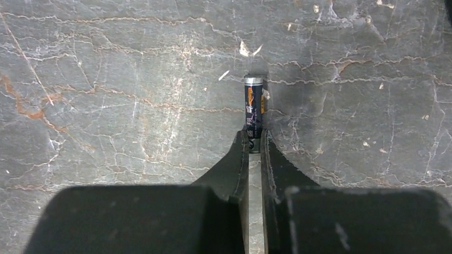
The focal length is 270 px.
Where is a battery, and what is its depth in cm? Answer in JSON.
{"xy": [253, 81], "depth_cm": 14.0}
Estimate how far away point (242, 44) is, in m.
0.143
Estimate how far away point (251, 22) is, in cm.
14.0
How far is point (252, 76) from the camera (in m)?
0.143
